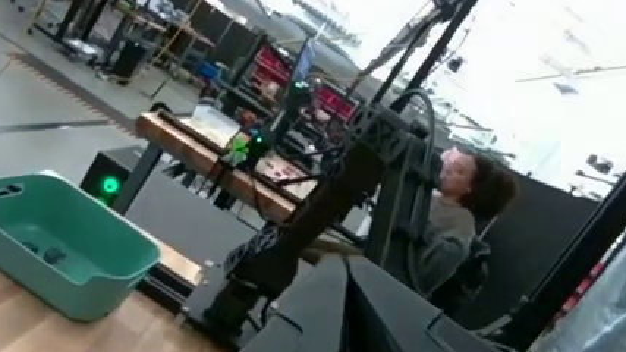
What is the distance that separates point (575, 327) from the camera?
8.794 feet

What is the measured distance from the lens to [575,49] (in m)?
4.307

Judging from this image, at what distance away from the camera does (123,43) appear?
17.536 feet

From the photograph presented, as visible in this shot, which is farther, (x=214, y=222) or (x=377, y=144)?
(x=214, y=222)

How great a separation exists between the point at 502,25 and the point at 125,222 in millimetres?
4772

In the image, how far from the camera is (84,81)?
4.851 m

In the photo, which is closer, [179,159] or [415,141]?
[415,141]

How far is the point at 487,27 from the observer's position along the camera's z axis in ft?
15.626

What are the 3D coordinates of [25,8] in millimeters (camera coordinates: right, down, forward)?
(-3508, -2046, 5783)

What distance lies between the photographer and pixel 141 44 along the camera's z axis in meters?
5.352

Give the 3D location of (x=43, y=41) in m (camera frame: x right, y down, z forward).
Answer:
(-2.966, -1.472, 5.203)

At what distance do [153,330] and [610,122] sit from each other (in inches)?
186.18

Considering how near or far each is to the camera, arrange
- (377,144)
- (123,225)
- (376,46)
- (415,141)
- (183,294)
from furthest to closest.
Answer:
(376,46)
(183,294)
(123,225)
(377,144)
(415,141)

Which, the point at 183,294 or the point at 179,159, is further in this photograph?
the point at 179,159

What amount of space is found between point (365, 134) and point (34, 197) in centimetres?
45.9

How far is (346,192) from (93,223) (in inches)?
14.23

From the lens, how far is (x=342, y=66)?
203.14 inches

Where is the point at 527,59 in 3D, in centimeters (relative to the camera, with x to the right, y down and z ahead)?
(214.0, -116.3, 481.1)

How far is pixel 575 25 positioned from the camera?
399.8 cm

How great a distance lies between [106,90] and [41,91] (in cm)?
111.0

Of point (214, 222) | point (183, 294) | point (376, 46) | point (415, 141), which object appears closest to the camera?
point (415, 141)

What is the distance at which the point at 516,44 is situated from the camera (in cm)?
475.4

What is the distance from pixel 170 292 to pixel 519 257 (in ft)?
11.115
